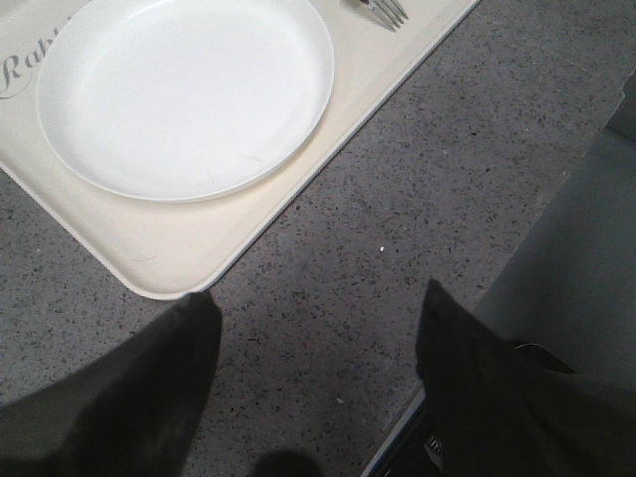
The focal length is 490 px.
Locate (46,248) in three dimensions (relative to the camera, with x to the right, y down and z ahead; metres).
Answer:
(-0.155, 0.018, 0.279)

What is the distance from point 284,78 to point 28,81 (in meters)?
0.17

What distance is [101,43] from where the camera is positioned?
33.5 cm

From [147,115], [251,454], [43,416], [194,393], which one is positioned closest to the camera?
[43,416]

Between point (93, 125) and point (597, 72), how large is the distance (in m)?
0.32

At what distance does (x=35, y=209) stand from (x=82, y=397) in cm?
25.7

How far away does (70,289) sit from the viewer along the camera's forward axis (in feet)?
0.88

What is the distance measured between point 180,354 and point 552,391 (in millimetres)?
66

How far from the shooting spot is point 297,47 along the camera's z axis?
326 millimetres

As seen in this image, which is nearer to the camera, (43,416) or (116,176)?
(43,416)

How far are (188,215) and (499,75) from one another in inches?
8.54

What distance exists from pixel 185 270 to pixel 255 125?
100mm

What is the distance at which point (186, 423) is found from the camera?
9.9 centimetres

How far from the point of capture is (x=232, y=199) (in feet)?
0.94

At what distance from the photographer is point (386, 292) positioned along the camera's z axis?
0.26 meters

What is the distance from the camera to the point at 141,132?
30.6cm

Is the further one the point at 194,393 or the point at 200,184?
the point at 200,184

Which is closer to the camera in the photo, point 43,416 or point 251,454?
point 43,416

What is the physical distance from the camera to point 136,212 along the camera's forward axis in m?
0.28

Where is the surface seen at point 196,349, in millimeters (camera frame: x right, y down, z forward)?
(-26, 28, 104)

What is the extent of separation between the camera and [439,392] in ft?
0.35

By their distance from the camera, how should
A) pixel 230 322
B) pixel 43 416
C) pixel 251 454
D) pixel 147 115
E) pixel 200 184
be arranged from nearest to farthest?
pixel 43 416
pixel 251 454
pixel 230 322
pixel 200 184
pixel 147 115

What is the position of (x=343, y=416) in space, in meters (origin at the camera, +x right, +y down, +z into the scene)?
(0.012, 0.098, 0.239)
